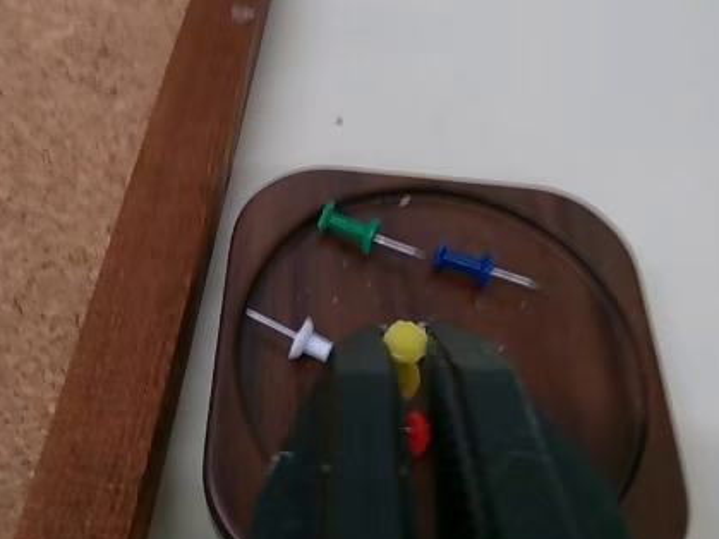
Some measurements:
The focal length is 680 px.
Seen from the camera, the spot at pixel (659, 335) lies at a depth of 165 millimeters.
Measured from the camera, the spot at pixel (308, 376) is 131 millimeters away.
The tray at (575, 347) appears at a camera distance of 147 millimeters.
